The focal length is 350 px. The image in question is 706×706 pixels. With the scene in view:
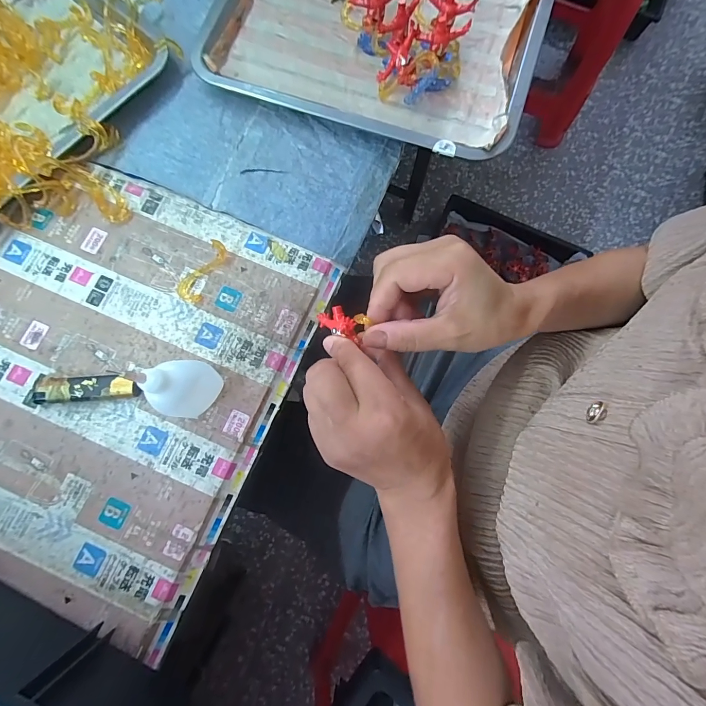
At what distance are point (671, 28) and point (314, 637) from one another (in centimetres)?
222.3

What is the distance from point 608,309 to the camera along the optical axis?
1.041 feet

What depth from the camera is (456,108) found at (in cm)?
34.5

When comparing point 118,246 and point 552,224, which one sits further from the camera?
point 552,224

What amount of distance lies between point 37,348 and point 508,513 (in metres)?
0.391

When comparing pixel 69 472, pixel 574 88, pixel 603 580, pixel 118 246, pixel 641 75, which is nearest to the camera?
pixel 603 580

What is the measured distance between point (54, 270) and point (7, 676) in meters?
0.287

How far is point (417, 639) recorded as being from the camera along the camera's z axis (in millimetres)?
256

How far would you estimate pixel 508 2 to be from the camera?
1.200 feet

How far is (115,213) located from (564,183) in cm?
126.2

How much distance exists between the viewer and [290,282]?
0.316 meters

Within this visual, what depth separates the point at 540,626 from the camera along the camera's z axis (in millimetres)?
215

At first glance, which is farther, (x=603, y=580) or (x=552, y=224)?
(x=552, y=224)

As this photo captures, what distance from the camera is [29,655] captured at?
20.9cm

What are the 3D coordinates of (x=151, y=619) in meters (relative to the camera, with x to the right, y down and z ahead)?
(-0.149, 0.197, 0.261)

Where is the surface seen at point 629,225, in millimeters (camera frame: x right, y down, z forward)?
(871, -401, 1112)

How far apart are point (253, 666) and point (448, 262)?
1121 millimetres

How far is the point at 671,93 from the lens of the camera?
1179mm

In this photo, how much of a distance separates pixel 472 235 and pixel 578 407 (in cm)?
93.6

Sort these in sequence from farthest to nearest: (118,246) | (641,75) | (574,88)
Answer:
(641,75) → (574,88) → (118,246)

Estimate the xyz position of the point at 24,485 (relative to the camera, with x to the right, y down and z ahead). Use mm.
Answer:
(-258, 104, 278)

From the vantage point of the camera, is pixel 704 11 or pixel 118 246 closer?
pixel 118 246

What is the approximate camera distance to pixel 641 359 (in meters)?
0.215
